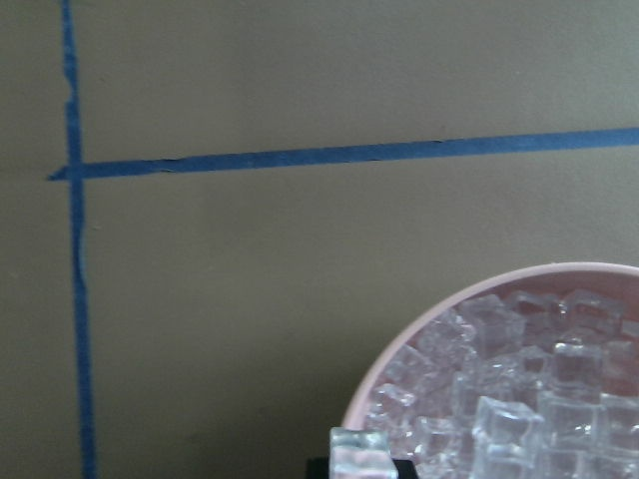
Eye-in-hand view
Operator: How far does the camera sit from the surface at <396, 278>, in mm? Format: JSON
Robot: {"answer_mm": 281}
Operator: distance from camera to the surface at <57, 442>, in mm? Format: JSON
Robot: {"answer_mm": 298}
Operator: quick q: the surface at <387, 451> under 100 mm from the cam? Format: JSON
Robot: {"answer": false}
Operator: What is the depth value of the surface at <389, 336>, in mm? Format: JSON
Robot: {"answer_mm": 281}
